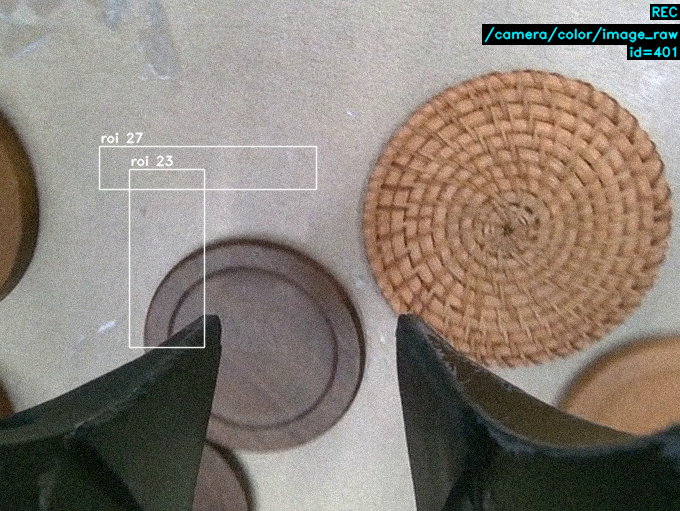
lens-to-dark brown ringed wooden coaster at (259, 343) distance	8.0 in
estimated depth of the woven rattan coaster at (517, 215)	7.1 in
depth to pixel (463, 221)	7.2 in
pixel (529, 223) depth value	7.1 in
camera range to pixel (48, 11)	7.3 in
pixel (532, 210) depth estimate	7.1 in
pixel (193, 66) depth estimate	7.2 in
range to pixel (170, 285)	7.9 in
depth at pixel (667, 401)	7.5 in
